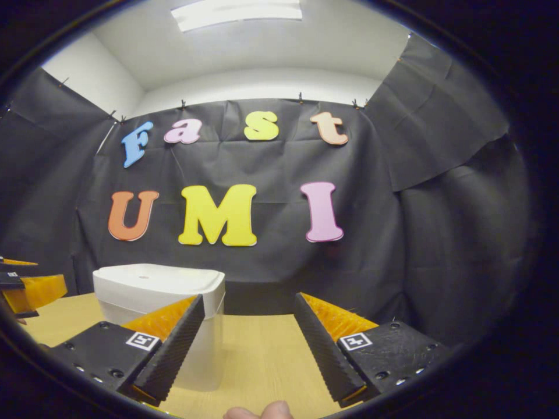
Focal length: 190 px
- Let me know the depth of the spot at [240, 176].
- 837 millimetres
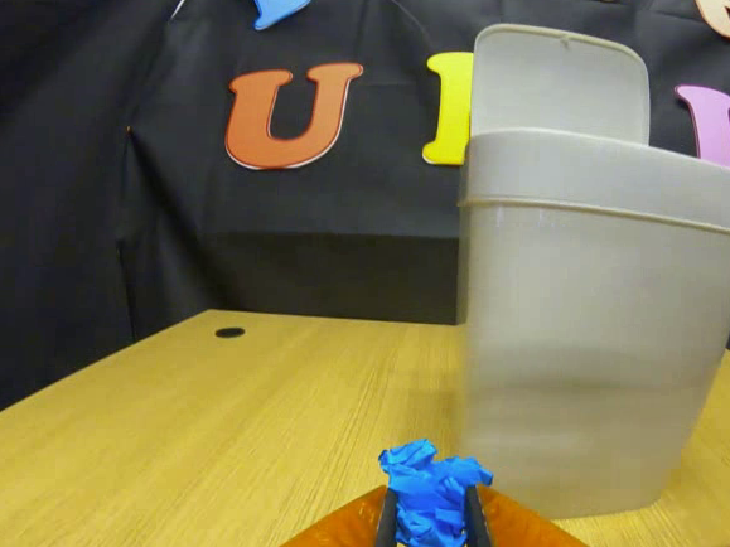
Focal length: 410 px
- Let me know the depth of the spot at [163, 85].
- 811 millimetres
